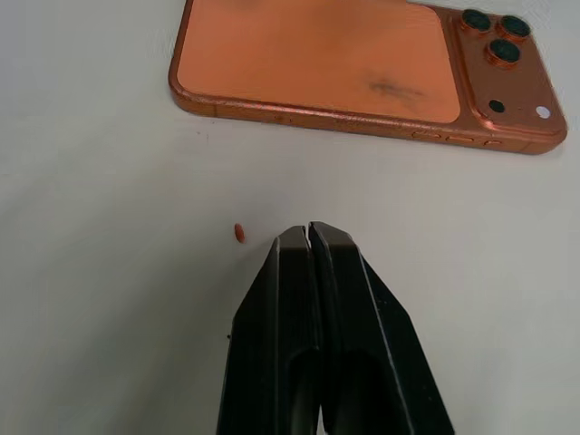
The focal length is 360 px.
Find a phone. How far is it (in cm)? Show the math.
Pixel: (420, 88)
Edge pixels: (176, 42), (551, 87)
Apparent span = sqrt((551 - 176)**2 + (87 - 42)**2) = 378 px
True span ~ 15.3 cm
Depth = focal length * true span / apparent span = 360 * 15.3 / 378 = 14.6 cm
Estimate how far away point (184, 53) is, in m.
0.128
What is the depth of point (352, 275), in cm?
6.7
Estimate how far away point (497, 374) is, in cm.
10.8
